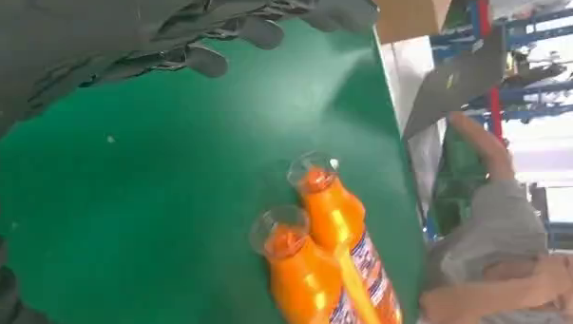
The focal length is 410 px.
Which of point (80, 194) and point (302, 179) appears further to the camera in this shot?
point (302, 179)

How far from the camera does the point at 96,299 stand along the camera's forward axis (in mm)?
270

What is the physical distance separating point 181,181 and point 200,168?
0.99 inches

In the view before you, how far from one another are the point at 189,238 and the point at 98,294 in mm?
91

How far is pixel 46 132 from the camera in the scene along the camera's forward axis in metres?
0.251

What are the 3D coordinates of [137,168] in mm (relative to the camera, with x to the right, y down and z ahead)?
(-113, 5, 310)

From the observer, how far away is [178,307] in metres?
0.330

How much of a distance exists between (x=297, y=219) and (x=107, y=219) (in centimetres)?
20.3

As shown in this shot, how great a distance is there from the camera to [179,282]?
0.334 m

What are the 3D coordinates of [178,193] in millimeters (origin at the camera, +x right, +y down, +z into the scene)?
(-91, 26, 343)

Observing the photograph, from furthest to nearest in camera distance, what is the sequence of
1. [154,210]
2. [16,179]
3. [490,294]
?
[490,294], [154,210], [16,179]

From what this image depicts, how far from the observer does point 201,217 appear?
1.200ft

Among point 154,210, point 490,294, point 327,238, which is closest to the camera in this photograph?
point 154,210

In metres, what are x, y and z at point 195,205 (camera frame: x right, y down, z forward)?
(-0.080, 0.038, 0.359)

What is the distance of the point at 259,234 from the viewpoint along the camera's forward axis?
43.2cm

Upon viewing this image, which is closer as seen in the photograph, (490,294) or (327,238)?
(327,238)

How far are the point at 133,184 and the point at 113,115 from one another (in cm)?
5.3

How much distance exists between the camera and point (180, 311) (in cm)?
33.1

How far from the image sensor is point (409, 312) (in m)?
0.858

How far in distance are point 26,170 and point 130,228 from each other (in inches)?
3.33

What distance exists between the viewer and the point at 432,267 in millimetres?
1059

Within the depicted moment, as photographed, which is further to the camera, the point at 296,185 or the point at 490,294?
the point at 490,294

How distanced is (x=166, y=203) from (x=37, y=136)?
11.3 cm
